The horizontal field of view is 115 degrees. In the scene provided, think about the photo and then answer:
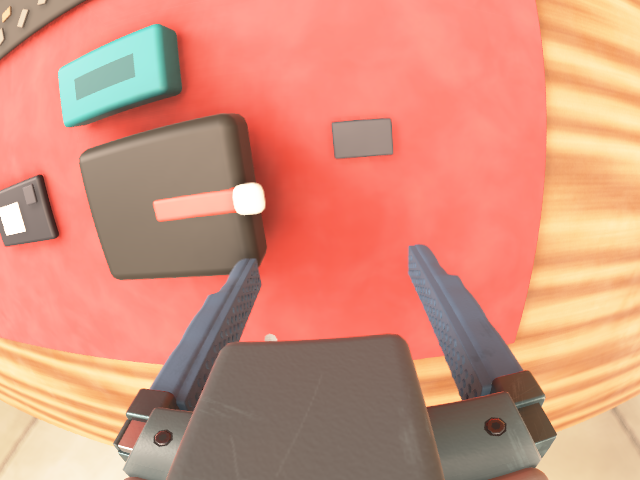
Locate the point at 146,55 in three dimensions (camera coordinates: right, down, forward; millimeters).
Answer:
(-104, -111, 148)

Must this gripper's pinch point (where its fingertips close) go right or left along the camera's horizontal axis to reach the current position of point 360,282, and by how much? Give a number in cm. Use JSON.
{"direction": "right", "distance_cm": 2.3}

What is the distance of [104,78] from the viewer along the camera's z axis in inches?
6.01

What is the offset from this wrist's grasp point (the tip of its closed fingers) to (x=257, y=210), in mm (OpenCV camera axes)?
(-38, -28, -14)

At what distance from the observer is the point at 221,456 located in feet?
0.10

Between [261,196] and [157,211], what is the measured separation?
62 mm

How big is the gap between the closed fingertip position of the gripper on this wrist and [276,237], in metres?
0.07

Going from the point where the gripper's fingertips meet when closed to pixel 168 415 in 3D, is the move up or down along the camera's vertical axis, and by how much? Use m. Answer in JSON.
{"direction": "down", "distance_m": 0.026}

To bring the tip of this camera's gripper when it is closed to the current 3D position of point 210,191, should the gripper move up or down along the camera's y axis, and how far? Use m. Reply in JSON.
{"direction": "up", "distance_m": 0.039}

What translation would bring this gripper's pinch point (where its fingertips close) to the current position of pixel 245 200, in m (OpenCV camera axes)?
(-0.043, -0.033, -0.017)

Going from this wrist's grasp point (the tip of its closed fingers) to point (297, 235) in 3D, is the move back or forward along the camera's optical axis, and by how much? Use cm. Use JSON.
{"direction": "forward", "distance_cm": 5.1}

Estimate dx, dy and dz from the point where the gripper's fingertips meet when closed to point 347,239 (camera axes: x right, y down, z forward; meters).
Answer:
(0.012, -0.014, 0.051)

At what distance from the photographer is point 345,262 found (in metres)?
0.23

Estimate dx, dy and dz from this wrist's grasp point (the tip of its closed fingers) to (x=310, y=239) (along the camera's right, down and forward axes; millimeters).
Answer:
(-13, -14, 52)

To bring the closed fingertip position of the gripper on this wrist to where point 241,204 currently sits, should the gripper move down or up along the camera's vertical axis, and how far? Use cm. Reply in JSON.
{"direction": "up", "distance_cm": 3.1}

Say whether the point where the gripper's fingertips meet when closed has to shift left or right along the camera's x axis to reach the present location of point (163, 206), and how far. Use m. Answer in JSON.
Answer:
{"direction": "left", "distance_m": 0.092}

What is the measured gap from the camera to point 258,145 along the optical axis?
0.20 meters

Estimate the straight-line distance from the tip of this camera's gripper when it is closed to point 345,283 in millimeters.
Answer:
68
